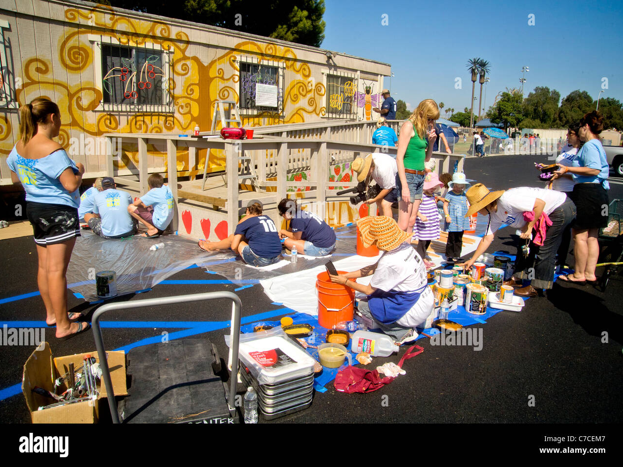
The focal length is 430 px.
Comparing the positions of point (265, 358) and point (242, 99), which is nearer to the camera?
point (265, 358)

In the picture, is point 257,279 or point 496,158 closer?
point 257,279

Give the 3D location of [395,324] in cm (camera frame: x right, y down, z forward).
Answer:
(80, 86, 407)

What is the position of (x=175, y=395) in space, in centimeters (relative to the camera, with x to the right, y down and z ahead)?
(-91, 108, 285)

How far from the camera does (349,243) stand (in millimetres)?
7397

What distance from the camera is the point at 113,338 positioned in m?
4.05

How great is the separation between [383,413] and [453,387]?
0.71 meters

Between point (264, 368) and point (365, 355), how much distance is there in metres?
1.09

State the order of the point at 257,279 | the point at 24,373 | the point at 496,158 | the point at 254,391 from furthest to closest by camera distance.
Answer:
1. the point at 496,158
2. the point at 257,279
3. the point at 254,391
4. the point at 24,373

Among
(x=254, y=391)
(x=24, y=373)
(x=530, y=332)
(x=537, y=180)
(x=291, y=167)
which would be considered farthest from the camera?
(x=537, y=180)

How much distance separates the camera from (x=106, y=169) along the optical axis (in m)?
9.12

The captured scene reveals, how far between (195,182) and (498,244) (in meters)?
5.94

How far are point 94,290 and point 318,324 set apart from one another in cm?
278

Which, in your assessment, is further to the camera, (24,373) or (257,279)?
(257,279)

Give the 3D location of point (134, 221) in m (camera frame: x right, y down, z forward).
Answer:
(-3.03, -0.21, 7.37)

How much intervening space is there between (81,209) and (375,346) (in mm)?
6121

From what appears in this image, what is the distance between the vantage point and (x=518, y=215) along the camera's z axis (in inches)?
191

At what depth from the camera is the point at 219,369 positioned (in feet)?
10.6

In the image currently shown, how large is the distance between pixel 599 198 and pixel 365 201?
299 cm

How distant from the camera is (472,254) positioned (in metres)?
6.97

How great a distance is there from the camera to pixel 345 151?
12506 mm

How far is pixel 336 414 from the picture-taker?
3088 mm

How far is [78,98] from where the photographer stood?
28.1ft
